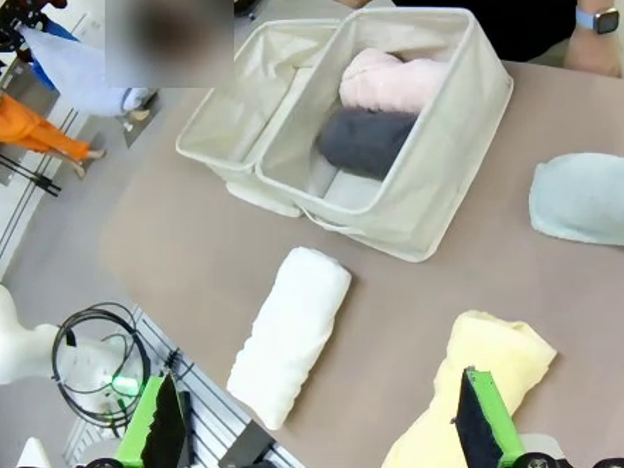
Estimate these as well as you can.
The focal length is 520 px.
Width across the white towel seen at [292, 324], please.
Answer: Just about 9 cm.
